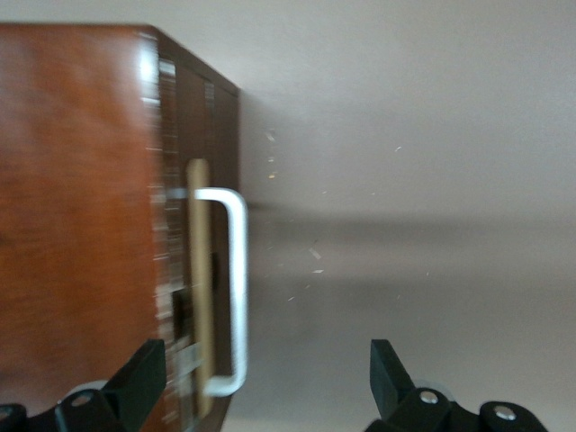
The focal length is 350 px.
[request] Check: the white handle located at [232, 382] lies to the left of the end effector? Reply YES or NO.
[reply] YES.
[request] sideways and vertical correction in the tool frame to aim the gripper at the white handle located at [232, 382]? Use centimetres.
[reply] 3.4 cm left / 7.1 cm down.
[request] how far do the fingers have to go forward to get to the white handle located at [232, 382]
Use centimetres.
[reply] 9.6 cm.
